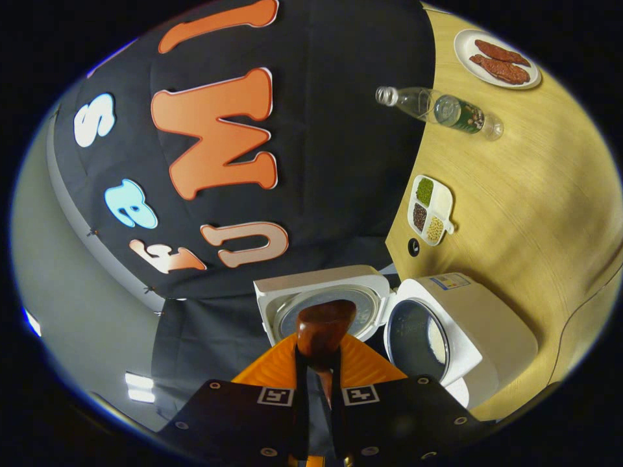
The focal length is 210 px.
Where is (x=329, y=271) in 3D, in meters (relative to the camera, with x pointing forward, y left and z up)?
(0.304, -0.027, -0.064)

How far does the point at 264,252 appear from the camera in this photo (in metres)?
0.78

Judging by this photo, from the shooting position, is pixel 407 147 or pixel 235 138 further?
pixel 407 147

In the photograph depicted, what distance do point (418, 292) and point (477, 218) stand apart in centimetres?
22.3

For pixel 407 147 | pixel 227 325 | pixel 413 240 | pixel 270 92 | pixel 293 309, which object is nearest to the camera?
pixel 293 309

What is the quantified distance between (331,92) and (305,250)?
614mm

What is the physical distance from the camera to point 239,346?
2.774 ft

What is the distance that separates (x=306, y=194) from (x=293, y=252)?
0.958ft

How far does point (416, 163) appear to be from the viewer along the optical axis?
1.720 feet

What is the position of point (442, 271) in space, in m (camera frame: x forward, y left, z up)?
(0.462, -0.345, -0.112)

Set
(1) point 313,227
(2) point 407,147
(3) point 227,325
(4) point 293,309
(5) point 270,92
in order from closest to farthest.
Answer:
(4) point 293,309 → (5) point 270,92 → (2) point 407,147 → (1) point 313,227 → (3) point 227,325

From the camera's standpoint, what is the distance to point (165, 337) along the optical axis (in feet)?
2.66

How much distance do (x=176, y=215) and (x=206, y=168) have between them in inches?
9.00

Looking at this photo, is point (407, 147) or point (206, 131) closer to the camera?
point (206, 131)

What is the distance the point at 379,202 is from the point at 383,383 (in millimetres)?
664

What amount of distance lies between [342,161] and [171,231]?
2.090ft

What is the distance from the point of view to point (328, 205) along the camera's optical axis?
0.65 metres

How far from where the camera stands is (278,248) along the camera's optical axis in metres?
0.77

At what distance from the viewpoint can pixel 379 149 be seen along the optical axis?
0.51 meters

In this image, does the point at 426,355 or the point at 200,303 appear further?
the point at 200,303

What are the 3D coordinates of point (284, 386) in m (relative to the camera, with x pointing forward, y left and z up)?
(0.068, 0.012, -0.077)

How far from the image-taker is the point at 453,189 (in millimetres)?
390

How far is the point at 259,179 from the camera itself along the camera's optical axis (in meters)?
0.55
